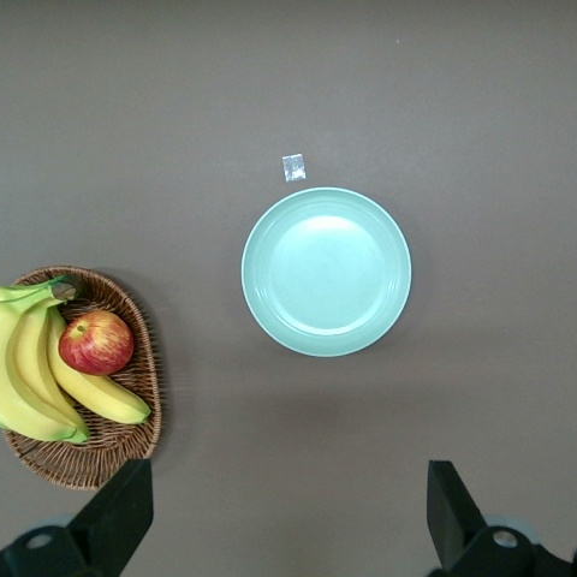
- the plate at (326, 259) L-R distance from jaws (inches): 0.6 to the right
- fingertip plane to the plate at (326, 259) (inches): 15.9
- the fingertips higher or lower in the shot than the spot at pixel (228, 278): lower
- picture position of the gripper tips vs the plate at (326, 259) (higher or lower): lower
